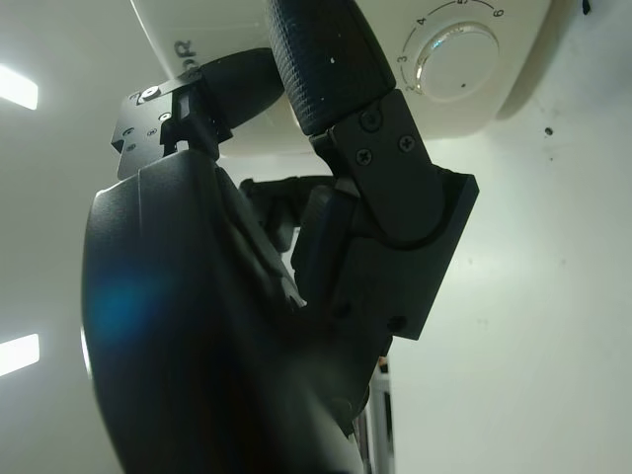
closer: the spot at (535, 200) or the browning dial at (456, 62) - the browning dial at (456, 62)
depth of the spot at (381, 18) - 11.3 centimeters
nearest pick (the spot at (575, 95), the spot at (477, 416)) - the spot at (575, 95)
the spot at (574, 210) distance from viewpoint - 12.0 centimeters
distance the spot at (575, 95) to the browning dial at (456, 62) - 5.0 centimeters
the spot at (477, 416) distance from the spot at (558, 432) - 9.9 centimeters
